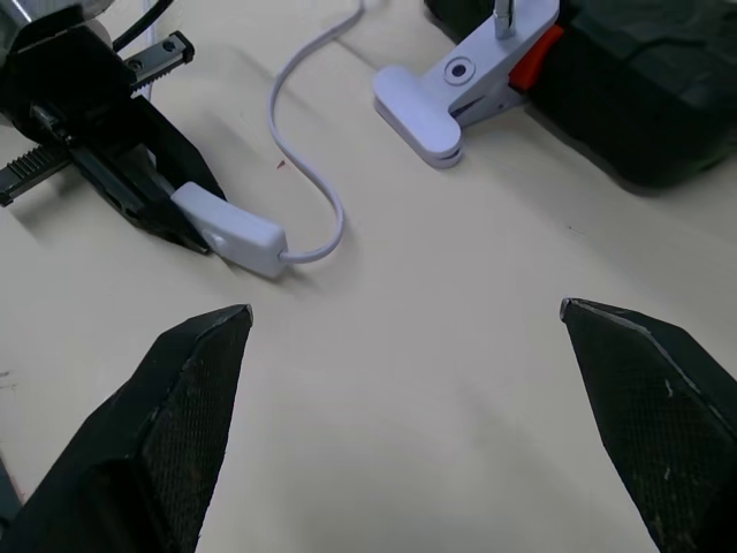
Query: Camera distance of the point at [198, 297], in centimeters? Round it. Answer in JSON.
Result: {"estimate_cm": 21}
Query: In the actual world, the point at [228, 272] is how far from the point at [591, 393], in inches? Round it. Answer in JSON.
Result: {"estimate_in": 7}
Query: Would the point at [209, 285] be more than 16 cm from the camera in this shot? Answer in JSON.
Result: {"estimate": true}
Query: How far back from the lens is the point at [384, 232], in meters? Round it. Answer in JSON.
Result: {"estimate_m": 0.24}
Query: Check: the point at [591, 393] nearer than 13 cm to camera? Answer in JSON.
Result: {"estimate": true}
